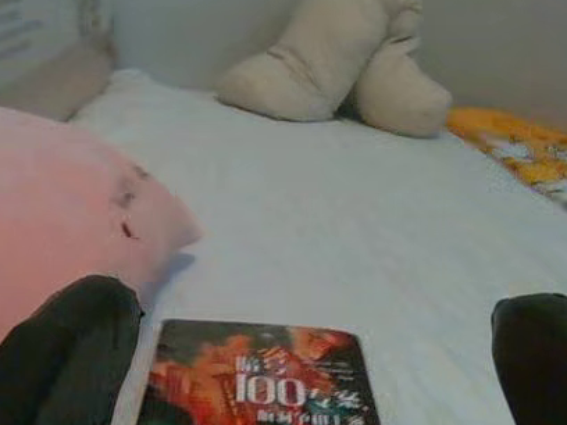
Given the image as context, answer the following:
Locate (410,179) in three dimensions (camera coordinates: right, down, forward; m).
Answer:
(0.195, -0.049, 0.886)

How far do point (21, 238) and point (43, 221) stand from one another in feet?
0.07

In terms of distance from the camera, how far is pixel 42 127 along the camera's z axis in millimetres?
394

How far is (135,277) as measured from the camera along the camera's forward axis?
12.65 inches

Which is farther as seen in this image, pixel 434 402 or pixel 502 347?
pixel 434 402

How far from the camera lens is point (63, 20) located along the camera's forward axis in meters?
0.93

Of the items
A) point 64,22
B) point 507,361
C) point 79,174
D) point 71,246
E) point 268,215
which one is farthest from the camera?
point 64,22

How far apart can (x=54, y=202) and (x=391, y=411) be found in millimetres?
253

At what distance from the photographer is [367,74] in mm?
1169

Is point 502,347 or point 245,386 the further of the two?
point 245,386

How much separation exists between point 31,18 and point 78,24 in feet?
0.68

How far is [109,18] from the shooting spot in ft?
3.96

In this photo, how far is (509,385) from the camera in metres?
0.10

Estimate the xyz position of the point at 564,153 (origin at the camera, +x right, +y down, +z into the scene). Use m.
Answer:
(0.602, -0.125, 1.238)

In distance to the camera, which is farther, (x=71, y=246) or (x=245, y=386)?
(x=245, y=386)

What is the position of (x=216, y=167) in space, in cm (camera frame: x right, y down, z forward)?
(-9.3, -6.0, 77.7)

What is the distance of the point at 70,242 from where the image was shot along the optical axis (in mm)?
287

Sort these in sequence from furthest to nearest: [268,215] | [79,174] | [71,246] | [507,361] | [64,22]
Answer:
1. [64,22]
2. [268,215]
3. [79,174]
4. [71,246]
5. [507,361]

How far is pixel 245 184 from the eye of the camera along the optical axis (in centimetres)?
73.4

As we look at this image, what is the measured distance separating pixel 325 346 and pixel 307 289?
11.4 cm

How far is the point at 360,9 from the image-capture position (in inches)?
44.80

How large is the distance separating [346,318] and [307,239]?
0.500 ft

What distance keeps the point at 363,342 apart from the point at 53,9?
0.74m
